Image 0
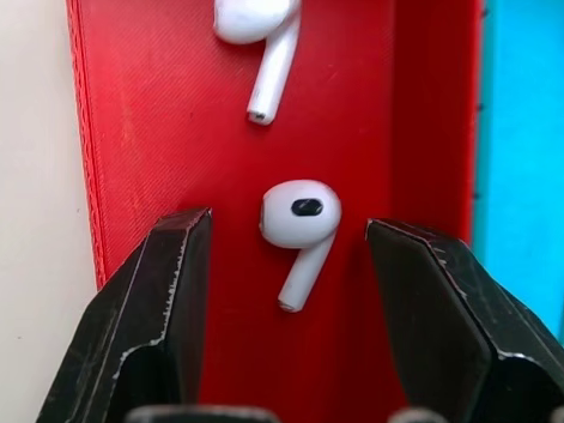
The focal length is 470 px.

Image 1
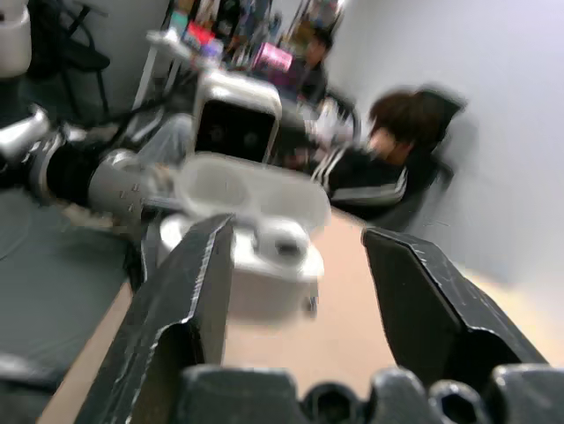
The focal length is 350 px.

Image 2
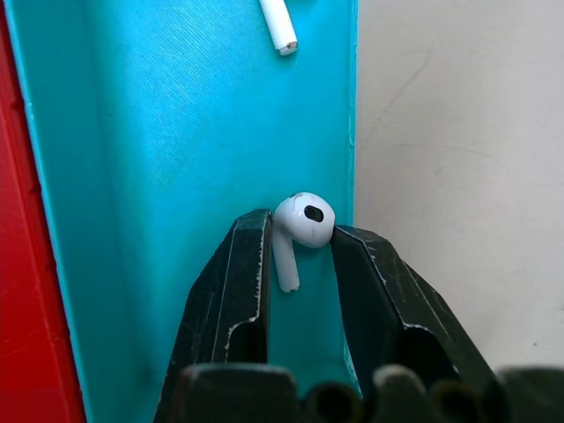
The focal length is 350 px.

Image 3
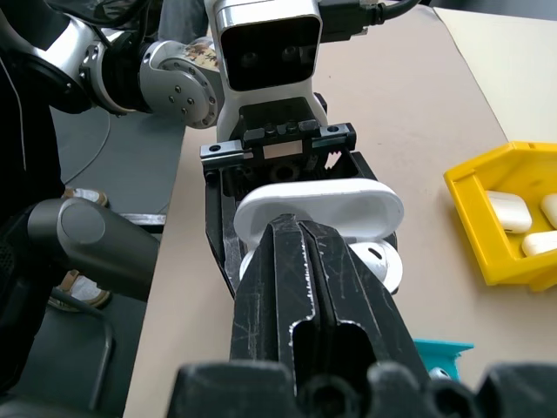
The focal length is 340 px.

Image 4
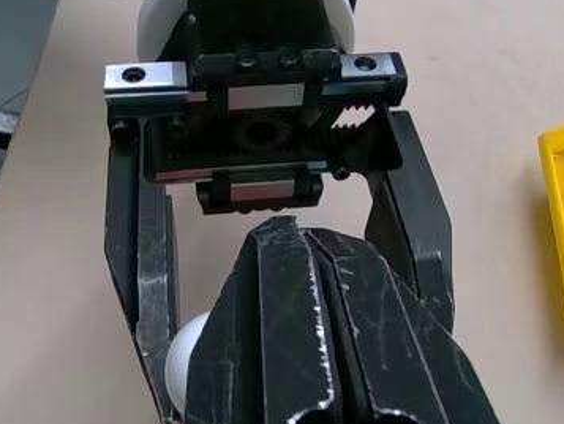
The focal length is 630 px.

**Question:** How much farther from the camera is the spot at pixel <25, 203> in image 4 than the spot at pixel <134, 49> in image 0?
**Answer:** 178 mm

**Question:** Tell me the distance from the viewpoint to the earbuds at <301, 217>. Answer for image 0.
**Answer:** 99 mm

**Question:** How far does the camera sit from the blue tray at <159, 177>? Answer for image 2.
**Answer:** 100 mm

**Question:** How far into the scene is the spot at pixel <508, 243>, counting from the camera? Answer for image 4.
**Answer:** 328 mm

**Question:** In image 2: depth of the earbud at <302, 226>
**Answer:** 91 mm

